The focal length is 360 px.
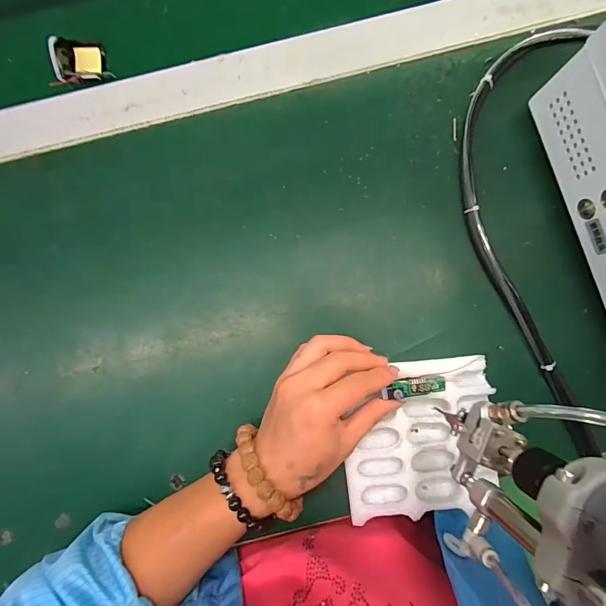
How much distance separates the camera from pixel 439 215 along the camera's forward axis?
333mm

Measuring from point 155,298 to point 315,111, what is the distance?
0.23 metres

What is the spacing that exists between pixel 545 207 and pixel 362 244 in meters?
0.17

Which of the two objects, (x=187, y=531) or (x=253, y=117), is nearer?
(x=187, y=531)

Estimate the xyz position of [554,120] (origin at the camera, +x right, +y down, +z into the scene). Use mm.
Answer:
(213, -155, 304)

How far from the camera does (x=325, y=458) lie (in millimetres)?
258

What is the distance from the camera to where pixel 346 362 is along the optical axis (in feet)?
0.94

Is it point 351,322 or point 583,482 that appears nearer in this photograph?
point 583,482

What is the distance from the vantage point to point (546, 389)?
32.5 cm

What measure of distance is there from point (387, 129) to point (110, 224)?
10.74 inches

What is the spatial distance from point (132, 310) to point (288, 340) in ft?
0.49

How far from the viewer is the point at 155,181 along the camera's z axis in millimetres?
335

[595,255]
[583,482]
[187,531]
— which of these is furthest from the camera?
[595,255]

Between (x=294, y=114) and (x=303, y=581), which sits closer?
(x=303, y=581)

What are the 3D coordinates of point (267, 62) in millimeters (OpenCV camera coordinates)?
(-34, -227, 338)

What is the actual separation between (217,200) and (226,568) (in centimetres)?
32.0

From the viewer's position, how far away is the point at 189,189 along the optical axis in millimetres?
334

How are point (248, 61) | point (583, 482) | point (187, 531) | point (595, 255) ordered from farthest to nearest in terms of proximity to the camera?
point (248, 61) → point (595, 255) → point (187, 531) → point (583, 482)

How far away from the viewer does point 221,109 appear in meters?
0.34

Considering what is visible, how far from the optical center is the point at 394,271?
1.094ft

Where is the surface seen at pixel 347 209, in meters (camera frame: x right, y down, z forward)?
(0.042, -0.088, 0.337)

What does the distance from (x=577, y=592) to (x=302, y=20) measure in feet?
1.54

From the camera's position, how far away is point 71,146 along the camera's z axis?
34.0 cm
